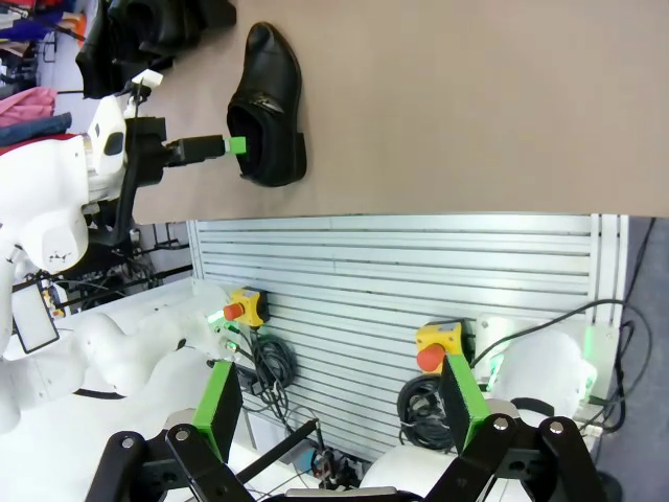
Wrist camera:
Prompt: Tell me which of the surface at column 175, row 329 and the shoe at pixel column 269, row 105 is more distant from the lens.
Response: the surface at column 175, row 329

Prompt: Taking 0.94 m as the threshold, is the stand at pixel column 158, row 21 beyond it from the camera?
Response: no

